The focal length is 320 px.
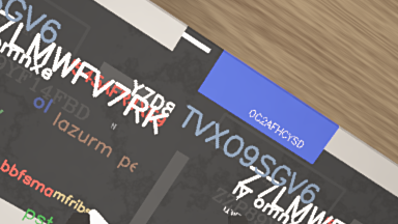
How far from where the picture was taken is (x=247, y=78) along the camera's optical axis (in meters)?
0.266

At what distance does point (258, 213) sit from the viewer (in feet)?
0.934

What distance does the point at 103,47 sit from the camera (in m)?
0.252

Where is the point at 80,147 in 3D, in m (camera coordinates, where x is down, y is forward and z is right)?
(0.030, 0.262, -0.101)

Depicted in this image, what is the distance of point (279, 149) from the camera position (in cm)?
27.8

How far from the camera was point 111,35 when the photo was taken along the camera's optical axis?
0.251 metres

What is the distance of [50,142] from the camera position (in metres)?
0.259

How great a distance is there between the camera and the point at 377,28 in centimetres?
90.7

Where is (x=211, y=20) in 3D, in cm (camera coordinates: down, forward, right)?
(-24.4, 86.2, 3.2)

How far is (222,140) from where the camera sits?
0.893 ft

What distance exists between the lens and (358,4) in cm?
89.3
